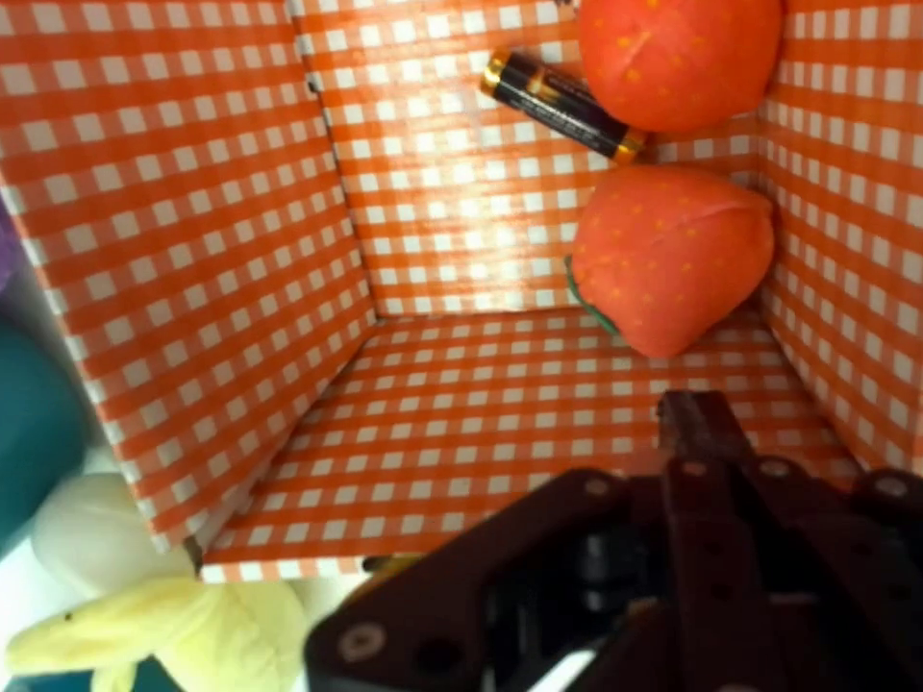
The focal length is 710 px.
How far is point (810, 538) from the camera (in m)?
0.099
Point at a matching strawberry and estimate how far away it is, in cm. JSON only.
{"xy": [682, 61], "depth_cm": 17.7}
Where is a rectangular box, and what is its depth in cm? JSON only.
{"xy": [172, 221], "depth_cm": 17.3}
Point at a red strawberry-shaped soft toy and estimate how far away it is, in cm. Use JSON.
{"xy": [671, 254], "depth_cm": 19.1}
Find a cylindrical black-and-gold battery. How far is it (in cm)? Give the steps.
Pixel: (559, 104)
Edges: (486, 63), (645, 146)
Span in the image = √((645 − 486)² + (146 − 63)²) = 179 px
Physical span ≈ 5.2 cm
Distance = focal length × physical span / span in the image = 710 × 5.2 / 179 = 20.6 cm
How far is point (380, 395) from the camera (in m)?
0.224
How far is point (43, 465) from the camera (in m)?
0.266
